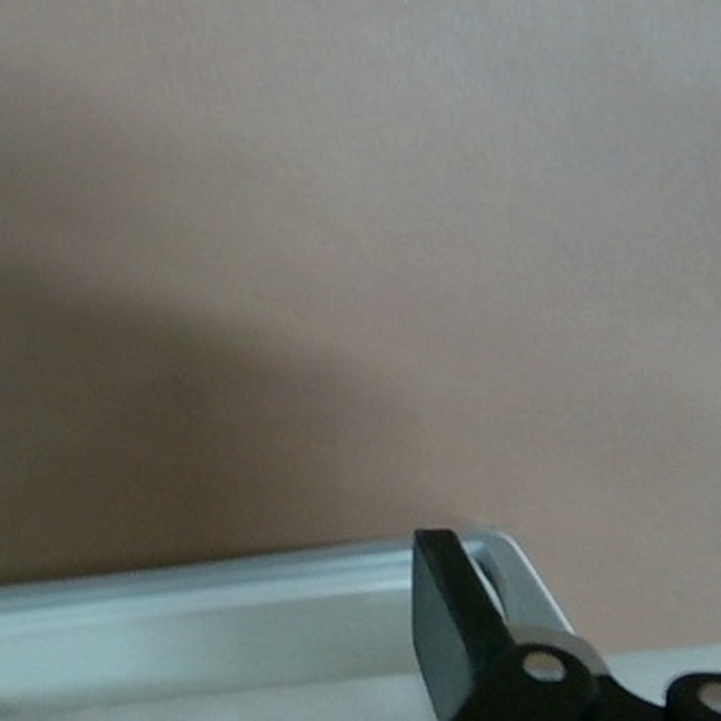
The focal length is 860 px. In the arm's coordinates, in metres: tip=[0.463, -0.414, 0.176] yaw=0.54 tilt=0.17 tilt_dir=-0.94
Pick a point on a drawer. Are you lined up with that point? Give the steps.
Drawer: pixel (185, 645)
Going straight down, the gripper lands at: (201, 278)
Gap right in the image ~ -0.011 m
Gap up in the image ~ -0.147 m
Image right, in the arm's axes = (cos(yaw), sin(yaw)) = (cos(0.54), sin(0.54)) = (0.858, 0.514)
Image up, in the arm's axes = (-sin(yaw), cos(yaw)) = (-0.514, 0.858)
Move = gap right * image right + gap up * image up = -0.011 * (0.858, 0.514) + (-0.147) * (-0.514, 0.858) = (0.066, -0.132) m
Goal = tip + move = (0.463, -0.414) + (0.066, -0.132) = (0.529, -0.546) m
Distance to move = sqrt(0.066**2 + (-0.132)**2) = 0.148 m
Lined up (within 0.02 m)? 0.148 >= 0.02, so no
